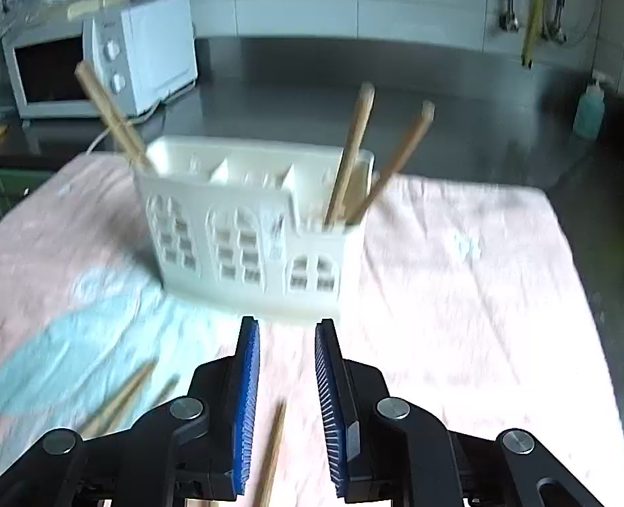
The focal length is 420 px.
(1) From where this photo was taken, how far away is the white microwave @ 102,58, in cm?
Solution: 73.6 cm
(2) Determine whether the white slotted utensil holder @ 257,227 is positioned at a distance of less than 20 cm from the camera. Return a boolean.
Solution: false
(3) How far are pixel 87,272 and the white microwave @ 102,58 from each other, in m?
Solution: 0.571 m
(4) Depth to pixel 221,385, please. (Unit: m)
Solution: 0.090 m
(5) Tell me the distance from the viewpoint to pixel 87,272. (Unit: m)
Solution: 0.424 m
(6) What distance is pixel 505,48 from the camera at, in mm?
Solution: 892 mm
